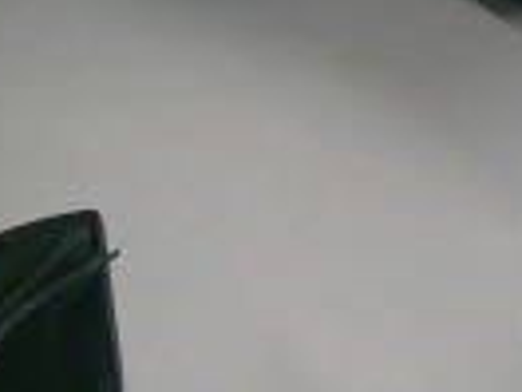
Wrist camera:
Has pixel (211,168) got more than 16 inches of space between it and the camera? (yes/no)
=> no
Range to pixel (275,73)? Reply in plain English.
=> Around 10.2 inches.
please estimate depth for pixel (460,350)
Reply in plain English.
=> The depth is 6.6 inches.
